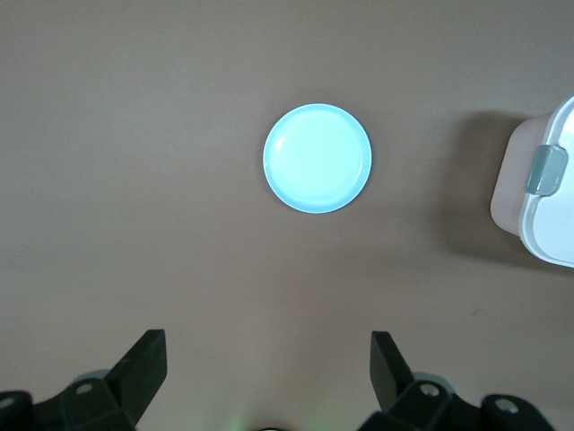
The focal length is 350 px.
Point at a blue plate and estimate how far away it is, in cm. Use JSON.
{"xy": [317, 156], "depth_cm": 60.9}
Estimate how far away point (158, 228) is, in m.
0.648
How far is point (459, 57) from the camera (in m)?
0.578
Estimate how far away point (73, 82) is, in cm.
61.0
